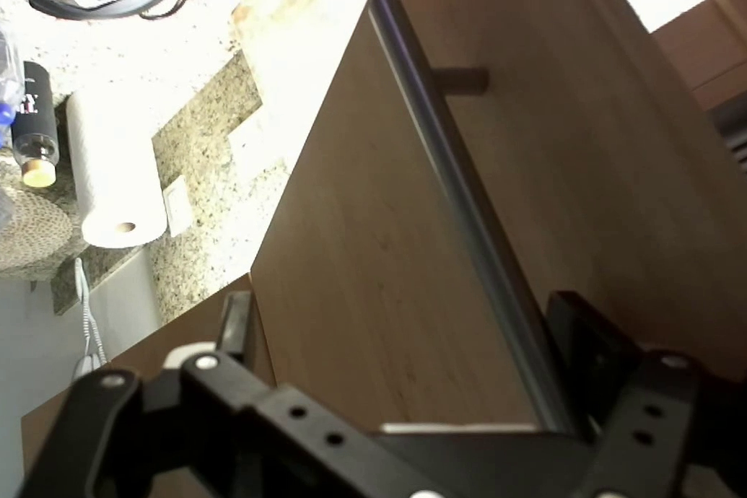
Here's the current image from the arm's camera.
Which side of the metal handle is the paper towel roll on, left or right?
(A) left (B) right

A

A person stands opposite the camera, facing it. Is 'reach right from the paper towel roll' the right advice for getting the metal handle?
(A) no (B) yes

A

Pulled directly away from the camera, would the metal handle lead the way ahead of the paper towel roll?
(A) no (B) yes

A

Adding atmospheric haze in post, where far objects fade toward gray, which of the metal handle or the paper towel roll would fade more toward gray?
(A) the paper towel roll (B) the metal handle

A

